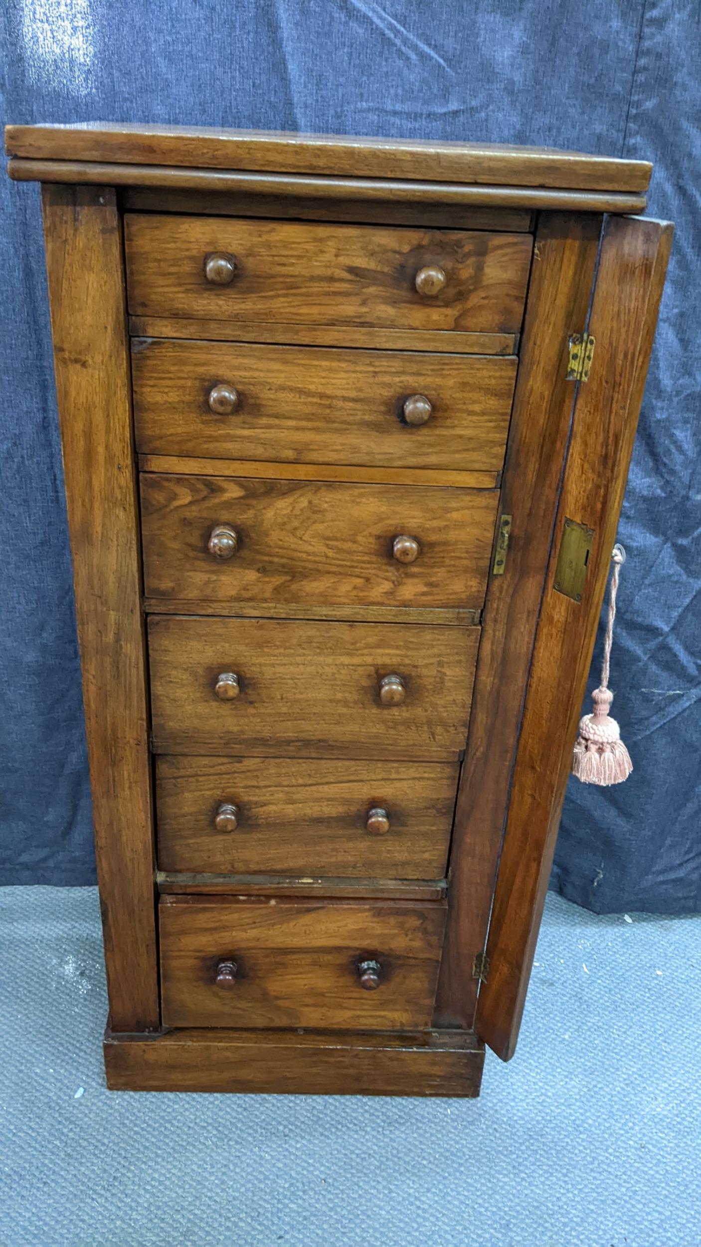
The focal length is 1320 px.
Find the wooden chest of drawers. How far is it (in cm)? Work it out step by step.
Location: (337, 575)
Edge pixels: (307, 1091), (352, 141)
Apparent size = sqrt((352 - 307)**2 + (1091 - 141)**2) = 951 px
Real size ~ 95.8 cm
Distance = focal length * real size / apparent size = 1320 * 95.8 / 951 = 133.0 cm
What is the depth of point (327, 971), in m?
1.537
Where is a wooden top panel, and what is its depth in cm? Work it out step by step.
Location: (324, 157)
Edge pixels: (5, 137), (649, 172)
Apparent size = sqrt((649 - 5)**2 + (172 - 137)**2) = 645 px
Real size ~ 56.7 cm
Distance = focal length * real size / apparent size = 1320 * 56.7 / 645 = 116.0 cm
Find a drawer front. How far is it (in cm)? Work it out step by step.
Location: (323, 273)
Edge pixels: (128, 262), (525, 285)
Apparent size = sqrt((525 - 128)**2 + (285 - 262)**2) = 398 px
Real size ~ 36.8 cm
Distance = focal length * real size / apparent size = 1320 * 36.8 / 398 = 122.1 cm
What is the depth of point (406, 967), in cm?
153.3
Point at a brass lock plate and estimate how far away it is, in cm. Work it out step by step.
Location: (573, 559)
Edge pixels: (569, 596), (575, 520)
Apparent size = sqrt((575 - 569)**2 + (596 - 520)**2) = 76 px
Real size ~ 7.6 cm
Distance = focal length * real size / apparent size = 1320 * 7.6 / 76 = 132.0 cm
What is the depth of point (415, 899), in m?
1.501
